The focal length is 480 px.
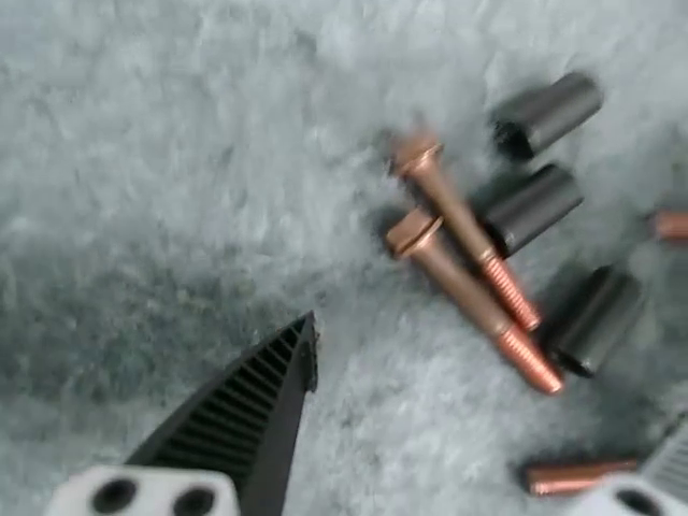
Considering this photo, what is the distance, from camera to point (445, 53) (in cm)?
16.0

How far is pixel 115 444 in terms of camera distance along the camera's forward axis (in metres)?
0.135

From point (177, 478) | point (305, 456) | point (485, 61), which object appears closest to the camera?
point (177, 478)

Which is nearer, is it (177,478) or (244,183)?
(177,478)

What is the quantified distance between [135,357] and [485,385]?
4.05 inches

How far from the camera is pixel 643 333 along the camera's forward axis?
0.503 feet

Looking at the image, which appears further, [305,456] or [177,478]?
[305,456]

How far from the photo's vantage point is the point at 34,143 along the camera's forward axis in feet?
0.471

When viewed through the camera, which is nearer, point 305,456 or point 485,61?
point 305,456

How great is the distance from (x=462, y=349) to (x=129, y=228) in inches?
4.17

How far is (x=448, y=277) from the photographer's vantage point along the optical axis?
0.482 feet

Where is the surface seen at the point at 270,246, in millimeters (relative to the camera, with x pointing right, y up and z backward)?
(-21, 4, -146)

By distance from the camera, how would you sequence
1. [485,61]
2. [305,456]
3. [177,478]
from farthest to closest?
[485,61] > [305,456] > [177,478]

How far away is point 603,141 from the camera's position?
0.161 m

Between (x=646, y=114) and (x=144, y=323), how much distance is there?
0.175 meters

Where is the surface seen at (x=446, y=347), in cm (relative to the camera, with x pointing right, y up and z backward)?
(3.2, -2.7, -14.7)

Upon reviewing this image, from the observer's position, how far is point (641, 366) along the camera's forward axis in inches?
5.98

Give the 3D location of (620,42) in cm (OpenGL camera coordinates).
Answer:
(9.6, 7.5, -16.7)

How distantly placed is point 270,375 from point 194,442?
2.6 centimetres

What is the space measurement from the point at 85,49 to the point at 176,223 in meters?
0.062

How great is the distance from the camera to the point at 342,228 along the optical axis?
5.85 inches

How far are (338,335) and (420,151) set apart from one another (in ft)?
0.205

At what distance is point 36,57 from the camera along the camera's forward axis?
14.8cm
